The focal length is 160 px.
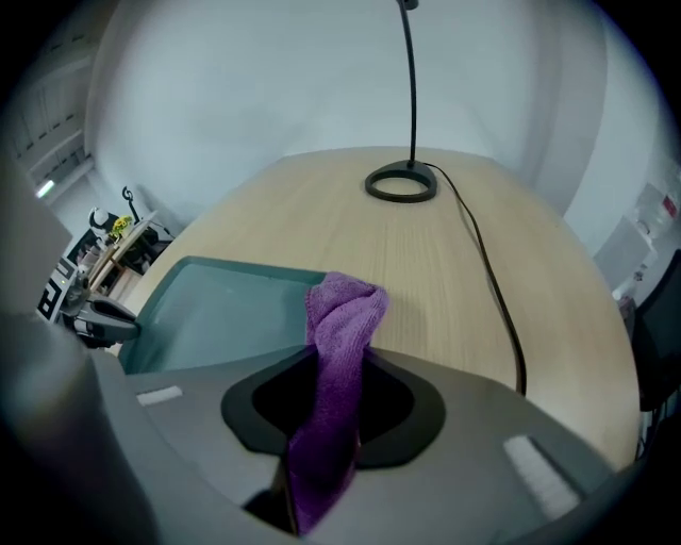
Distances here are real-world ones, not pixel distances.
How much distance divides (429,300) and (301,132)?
80.5 centimetres

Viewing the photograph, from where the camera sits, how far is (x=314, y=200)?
0.910ft

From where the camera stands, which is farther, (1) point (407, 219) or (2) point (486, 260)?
(1) point (407, 219)

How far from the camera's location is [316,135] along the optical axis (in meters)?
0.578

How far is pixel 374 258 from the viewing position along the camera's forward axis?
0.177 meters

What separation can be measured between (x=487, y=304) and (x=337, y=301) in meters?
0.144

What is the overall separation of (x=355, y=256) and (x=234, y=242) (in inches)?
7.92

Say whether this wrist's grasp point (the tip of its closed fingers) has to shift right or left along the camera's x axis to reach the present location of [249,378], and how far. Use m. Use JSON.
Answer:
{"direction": "left", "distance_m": 0.031}

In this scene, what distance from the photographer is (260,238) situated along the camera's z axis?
0.228m

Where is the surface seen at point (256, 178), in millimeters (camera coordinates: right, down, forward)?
(-291, -310, 483)

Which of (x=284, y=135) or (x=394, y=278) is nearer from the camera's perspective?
(x=394, y=278)

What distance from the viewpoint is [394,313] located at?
0.134m

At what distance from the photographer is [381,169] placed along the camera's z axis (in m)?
0.319

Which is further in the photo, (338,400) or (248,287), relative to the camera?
(248,287)

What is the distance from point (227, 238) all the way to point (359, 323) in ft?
0.892

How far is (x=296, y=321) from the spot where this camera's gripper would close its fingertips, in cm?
4.6

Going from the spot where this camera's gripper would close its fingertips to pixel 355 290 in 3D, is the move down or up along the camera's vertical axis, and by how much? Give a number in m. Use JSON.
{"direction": "up", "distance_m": 0.036}

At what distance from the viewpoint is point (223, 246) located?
9.18 inches

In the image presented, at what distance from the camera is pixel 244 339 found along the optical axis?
0.435ft

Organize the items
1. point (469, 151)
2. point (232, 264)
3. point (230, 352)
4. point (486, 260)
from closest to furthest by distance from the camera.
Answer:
point (230, 352), point (486, 260), point (232, 264), point (469, 151)

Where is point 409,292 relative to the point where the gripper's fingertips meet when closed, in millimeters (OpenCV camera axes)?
(72, -29, 38)

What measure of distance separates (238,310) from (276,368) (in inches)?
4.70

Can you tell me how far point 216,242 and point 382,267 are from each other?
0.283m

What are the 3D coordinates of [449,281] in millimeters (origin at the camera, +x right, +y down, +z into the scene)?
(110, 15, 144)

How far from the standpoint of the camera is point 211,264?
0.205 m

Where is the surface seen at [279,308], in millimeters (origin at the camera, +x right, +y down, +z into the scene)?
(-60, 40, 150)

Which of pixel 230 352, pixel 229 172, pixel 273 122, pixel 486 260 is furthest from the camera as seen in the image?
pixel 229 172
